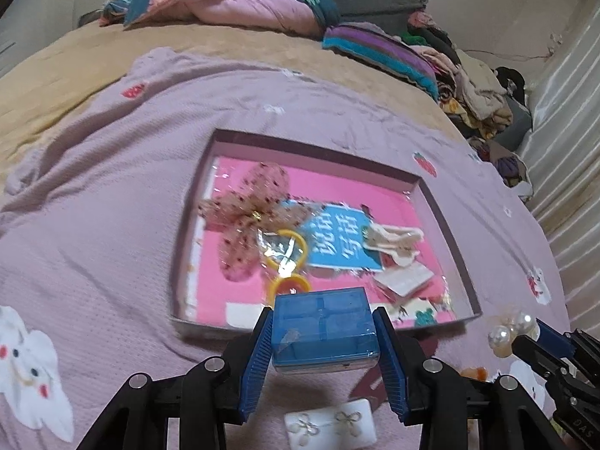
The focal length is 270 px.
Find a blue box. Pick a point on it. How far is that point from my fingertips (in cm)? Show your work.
Where the fingertips would meet: at (321, 320), depth ~ 13.1 cm
Blue box: at (321, 331), depth ~ 9.8 cm
Ahead = object depth - fingertip depth = 9.8 - 13.1 = -3.3 cm
Right of the fingertips ~ 0.0 cm
Down from the fingertips ~ -0.4 cm
Straight-line distance = sqrt(ahead**2 + right**2 + down**2) = sqrt((-3.3)**2 + 0.0**2 + (-0.4)**2) = 3.3 cm
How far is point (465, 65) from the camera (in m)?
1.338
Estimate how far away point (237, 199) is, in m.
0.229
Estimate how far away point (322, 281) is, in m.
0.248
